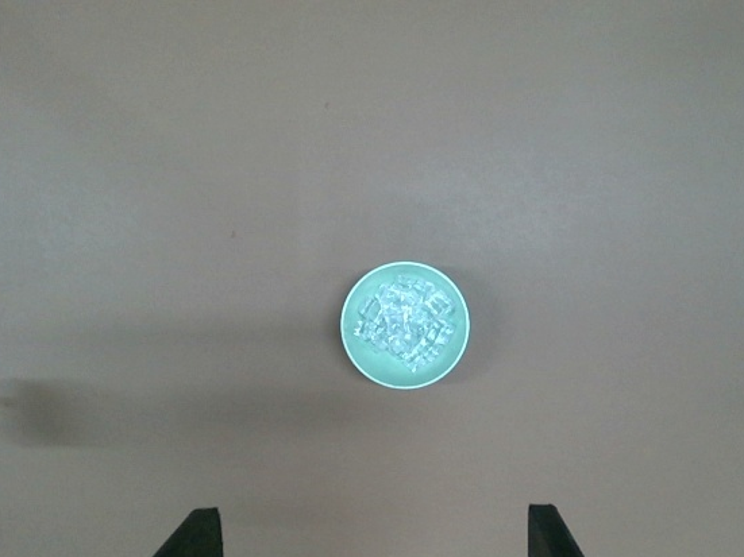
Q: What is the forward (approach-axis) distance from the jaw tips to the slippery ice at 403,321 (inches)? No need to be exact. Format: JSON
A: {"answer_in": 16}
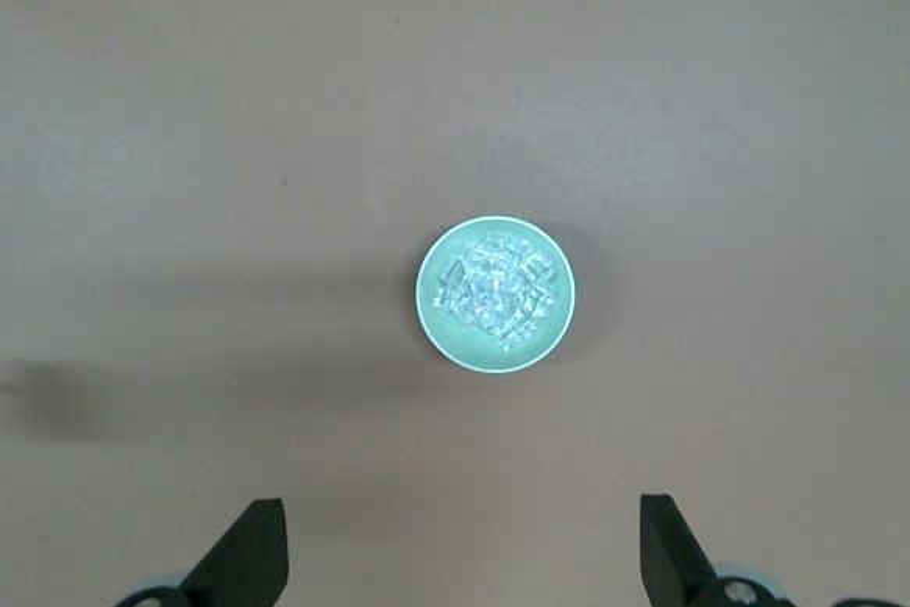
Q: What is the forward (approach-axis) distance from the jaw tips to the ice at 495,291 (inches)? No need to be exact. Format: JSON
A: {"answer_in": 15}
